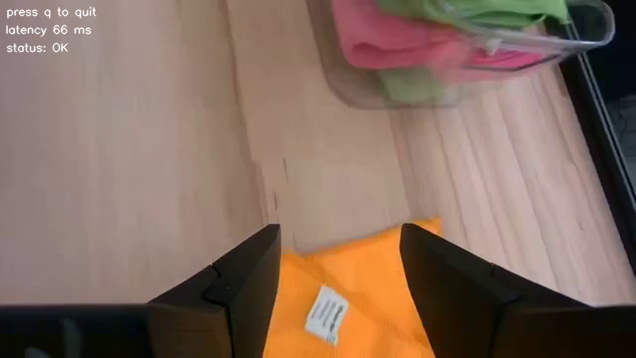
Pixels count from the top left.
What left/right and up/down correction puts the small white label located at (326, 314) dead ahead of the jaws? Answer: Left 0.4 cm, then down 9.1 cm
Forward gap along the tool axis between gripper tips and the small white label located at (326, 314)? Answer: Roughly 6.0 cm
